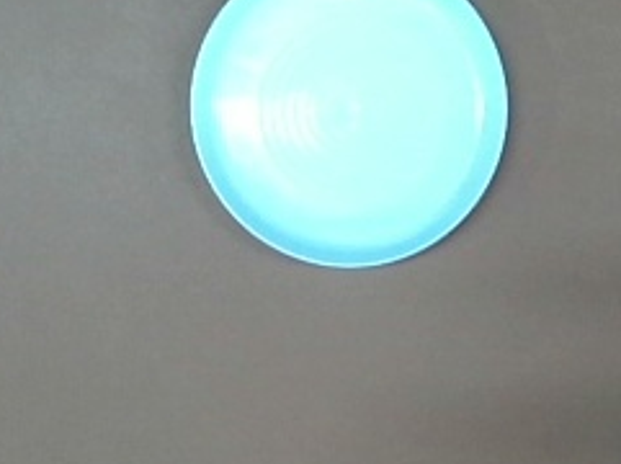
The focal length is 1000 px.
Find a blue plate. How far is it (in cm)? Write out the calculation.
Position in the image: (351, 91)
Edges: (191, 106), (506, 106)
Apparent span = 506 - 191 = 315 px
True span: about 18.5 cm
Depth = focal length * true span / apparent span = 1000 * 18.5 / 315 = 58.7 cm
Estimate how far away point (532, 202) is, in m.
0.613
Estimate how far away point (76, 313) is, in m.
0.611
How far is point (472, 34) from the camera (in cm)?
58.4
